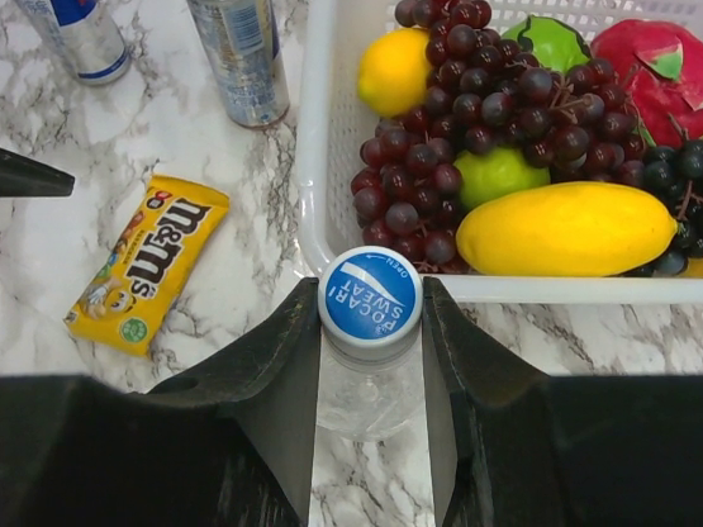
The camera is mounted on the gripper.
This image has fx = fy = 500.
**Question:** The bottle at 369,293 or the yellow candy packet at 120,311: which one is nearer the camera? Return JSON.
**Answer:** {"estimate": "bottle"}

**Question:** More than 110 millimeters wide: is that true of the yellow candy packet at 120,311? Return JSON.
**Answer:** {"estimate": false}

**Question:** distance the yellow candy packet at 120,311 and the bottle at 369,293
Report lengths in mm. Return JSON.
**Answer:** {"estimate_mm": 253}

